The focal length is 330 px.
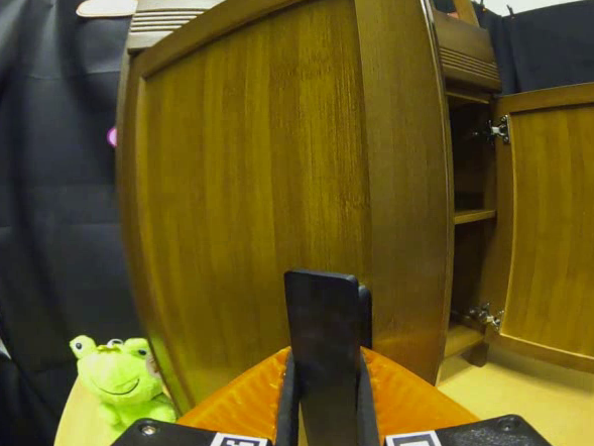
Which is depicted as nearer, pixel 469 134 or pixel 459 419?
pixel 459 419

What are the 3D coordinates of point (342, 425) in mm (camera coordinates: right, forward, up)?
(17, 113, -100)

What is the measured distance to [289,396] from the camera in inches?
3.90

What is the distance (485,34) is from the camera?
37.5 cm

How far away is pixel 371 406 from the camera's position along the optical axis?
0.285 feet

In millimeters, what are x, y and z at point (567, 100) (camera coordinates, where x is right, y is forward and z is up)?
(358, 286, 182)

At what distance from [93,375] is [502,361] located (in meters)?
0.767

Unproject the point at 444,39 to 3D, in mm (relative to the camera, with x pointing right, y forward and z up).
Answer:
(199, 343, 286)

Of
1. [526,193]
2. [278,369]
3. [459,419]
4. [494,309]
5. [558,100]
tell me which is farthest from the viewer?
[494,309]

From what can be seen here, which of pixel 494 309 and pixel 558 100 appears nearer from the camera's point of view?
pixel 558 100

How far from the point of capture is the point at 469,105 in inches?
17.70

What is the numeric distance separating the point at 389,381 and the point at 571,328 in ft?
1.574

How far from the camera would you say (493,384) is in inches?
18.52

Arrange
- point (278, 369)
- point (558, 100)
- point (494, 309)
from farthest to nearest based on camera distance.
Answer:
1. point (494, 309)
2. point (558, 100)
3. point (278, 369)

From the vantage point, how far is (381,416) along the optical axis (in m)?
0.080

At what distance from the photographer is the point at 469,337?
1.731 feet

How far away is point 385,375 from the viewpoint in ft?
0.348

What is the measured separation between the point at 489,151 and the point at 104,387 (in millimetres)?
728

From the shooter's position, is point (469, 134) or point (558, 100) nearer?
point (558, 100)

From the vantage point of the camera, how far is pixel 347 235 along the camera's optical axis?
0.475 ft

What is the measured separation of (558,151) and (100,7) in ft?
3.145

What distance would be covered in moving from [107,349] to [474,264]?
2.123ft

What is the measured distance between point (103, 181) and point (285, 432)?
623 mm
